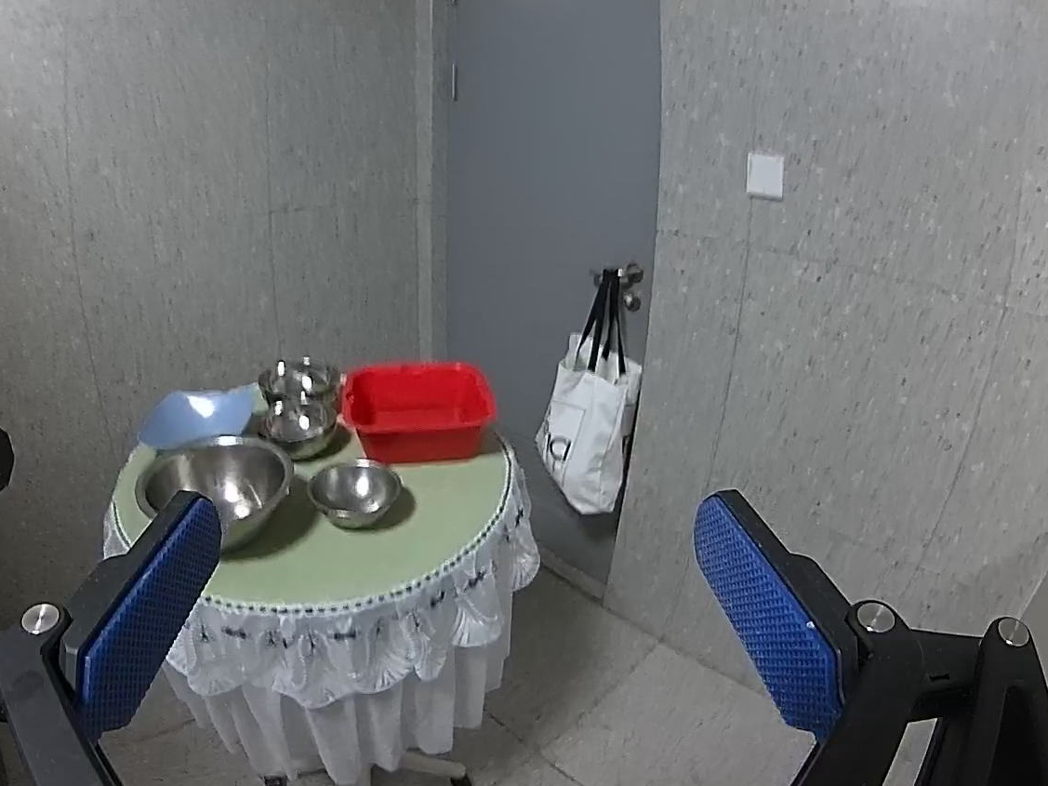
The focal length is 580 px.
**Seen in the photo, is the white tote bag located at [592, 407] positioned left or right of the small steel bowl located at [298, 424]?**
Right.

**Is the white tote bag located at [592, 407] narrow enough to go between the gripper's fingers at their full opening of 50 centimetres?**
Yes.

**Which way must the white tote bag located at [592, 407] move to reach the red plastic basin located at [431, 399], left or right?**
Left.

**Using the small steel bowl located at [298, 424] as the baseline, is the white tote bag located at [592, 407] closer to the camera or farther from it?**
Farther.

